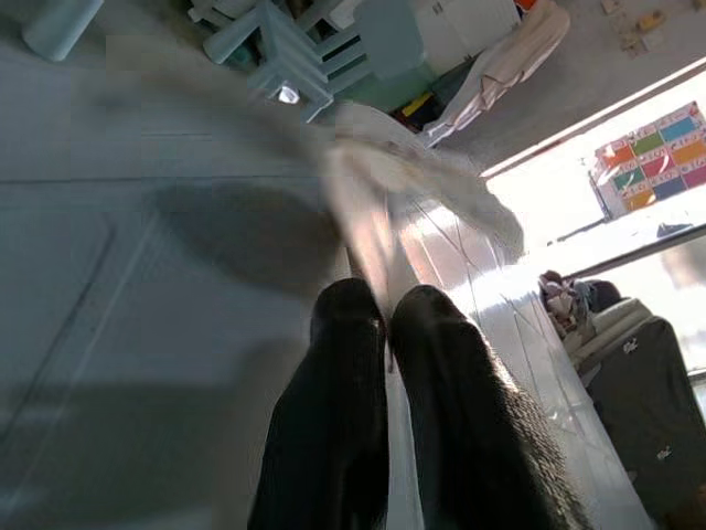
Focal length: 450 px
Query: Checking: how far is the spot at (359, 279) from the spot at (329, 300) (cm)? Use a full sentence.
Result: The straight-line distance between the spot at (359, 279) and the spot at (329, 300) is 1.3 centimetres.
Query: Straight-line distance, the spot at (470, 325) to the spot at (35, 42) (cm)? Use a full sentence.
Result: The straight-line distance between the spot at (470, 325) and the spot at (35, 42) is 117.2 centimetres.
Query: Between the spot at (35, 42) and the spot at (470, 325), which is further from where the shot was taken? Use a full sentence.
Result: For the spot at (470, 325) versus the spot at (35, 42), the deeper object is the spot at (35, 42).
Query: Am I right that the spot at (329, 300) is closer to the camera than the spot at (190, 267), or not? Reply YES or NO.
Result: YES
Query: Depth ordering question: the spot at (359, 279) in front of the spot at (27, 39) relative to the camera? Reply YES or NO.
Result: YES
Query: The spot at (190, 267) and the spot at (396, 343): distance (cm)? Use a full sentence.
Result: As the crow flies, the spot at (190, 267) to the spot at (396, 343) is 7.2 centimetres.
